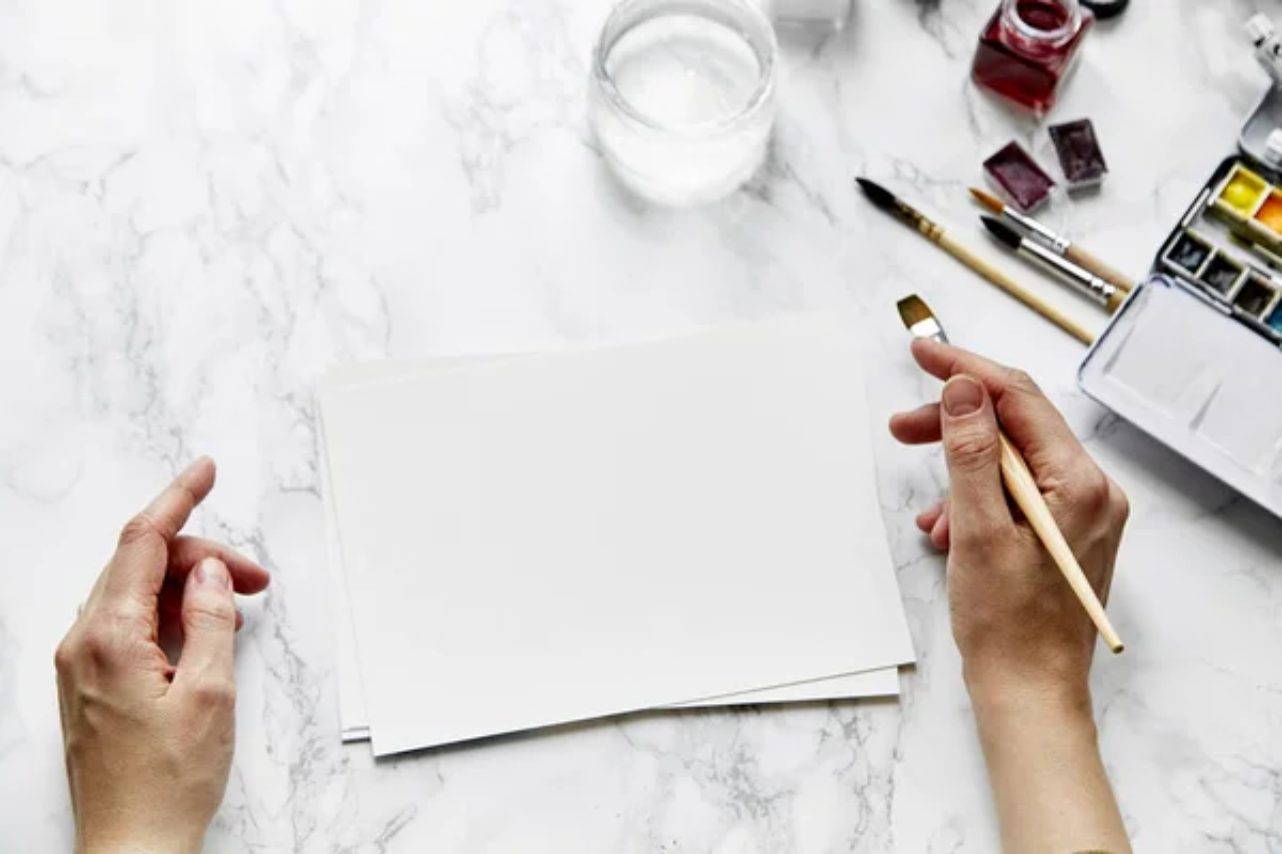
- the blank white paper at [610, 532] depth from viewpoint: 1165 mm
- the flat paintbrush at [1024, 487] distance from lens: 1097 mm
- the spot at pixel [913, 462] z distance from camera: 1189 mm
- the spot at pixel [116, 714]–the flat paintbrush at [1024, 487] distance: 460 mm
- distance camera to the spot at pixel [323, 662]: 1157 mm
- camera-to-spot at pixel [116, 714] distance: 1099 mm
